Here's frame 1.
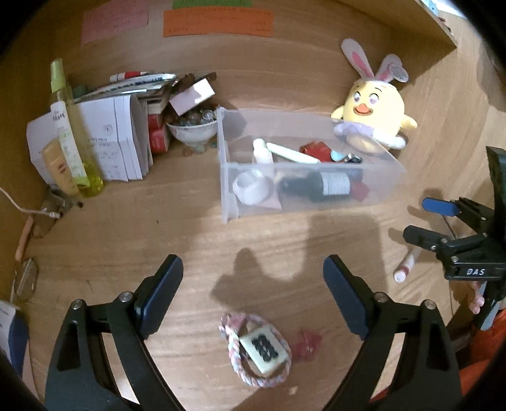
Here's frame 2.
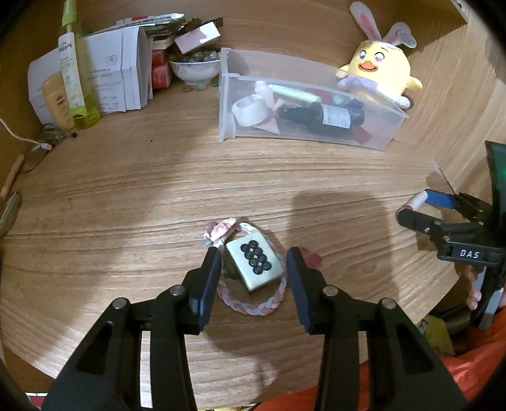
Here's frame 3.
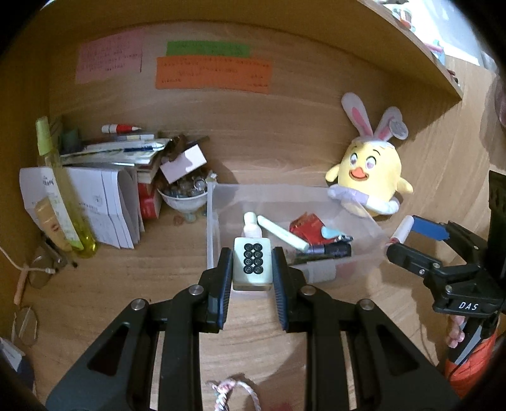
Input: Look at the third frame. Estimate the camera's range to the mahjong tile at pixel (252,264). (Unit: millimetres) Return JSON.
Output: {"result_mm": 109}
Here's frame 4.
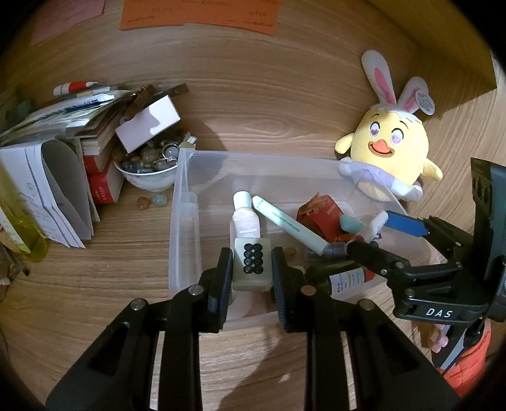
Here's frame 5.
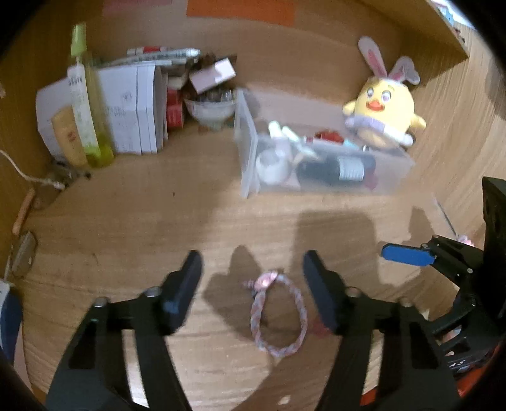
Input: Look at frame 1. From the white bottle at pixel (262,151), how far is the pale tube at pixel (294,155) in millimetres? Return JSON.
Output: {"result_mm": 50}
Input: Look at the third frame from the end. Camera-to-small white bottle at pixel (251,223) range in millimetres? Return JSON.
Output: {"result_mm": 312}
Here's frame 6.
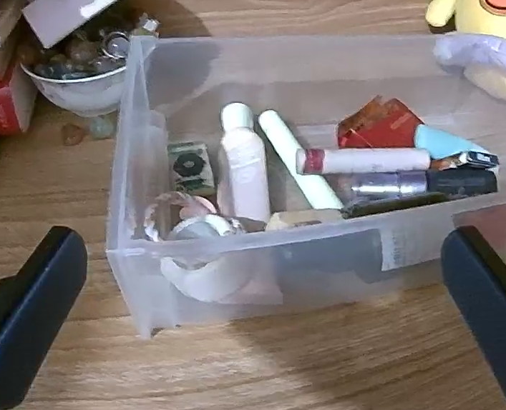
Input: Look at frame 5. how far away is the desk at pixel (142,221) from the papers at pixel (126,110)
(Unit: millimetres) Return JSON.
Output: {"result_mm": 153}
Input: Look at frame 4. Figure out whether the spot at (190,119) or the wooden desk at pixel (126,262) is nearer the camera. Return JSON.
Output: {"result": "wooden desk at pixel (126,262)"}
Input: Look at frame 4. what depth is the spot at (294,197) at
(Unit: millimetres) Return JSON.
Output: {"result_mm": 264}
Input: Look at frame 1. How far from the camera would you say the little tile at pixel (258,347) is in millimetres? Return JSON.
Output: {"result_mm": 114}
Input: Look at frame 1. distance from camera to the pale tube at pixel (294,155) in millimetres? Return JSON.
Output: {"result_mm": 281}
